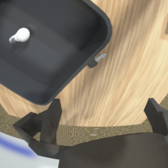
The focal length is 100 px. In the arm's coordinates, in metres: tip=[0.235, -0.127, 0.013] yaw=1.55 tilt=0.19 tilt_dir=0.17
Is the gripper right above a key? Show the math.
Key: pixel (96, 60)
Going straight down, the gripper lands at: (97, 58)
Offset right in the picture ≈ -0.002 m
Offset up in the picture ≈ -0.004 m
Picture right, in the arm's axes = (cos(yaw), sin(yaw)) = (cos(1.55), sin(1.55)) = (0.021, 1.000)
Picture up, in the arm's axes = (-sin(yaw), cos(yaw)) = (-1.000, 0.021)
Move = offset right × picture right + offset up × picture up = -0.002 × (0.021, 1.000) + (-0.004) × (-1.000, 0.021) = (0.004, -0.002) m
Target = tip + move = (0.235, -0.127) + (0.004, -0.002) = (0.239, -0.129) m
Length of the move = √(0.004² + (-0.002)²) = 0.004 m
Lined up (within 0.02 m)? 0.004 < 0.02, so yes
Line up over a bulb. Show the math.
Bulb: pixel (20, 36)
Going straight down, the gripper lands at: (97, 58)
Offset right in the picture ≈ -0.125 m
Offset up in the picture ≈ 0.060 m
Picture right, in the arm's axes = (cos(yaw), sin(yaw)) = (cos(1.55), sin(1.55)) = (0.021, 1.000)
Picture up, in the arm's axes = (-sin(yaw), cos(yaw)) = (-1.000, 0.021)
Move = offset right × picture right + offset up × picture up = -0.125 × (0.021, 1.000) + 0.060 × (-1.000, 0.021) = (-0.063, -0.124) m
Target = tip + move = (0.235, -0.127) + (-0.063, -0.124) = (0.172, -0.251) m
Length of the move = √((-0.063)² + (-0.124)²) = 0.139 m
Already lined up (within 0.02 m)? 0.139 ≥ 0.02, so no
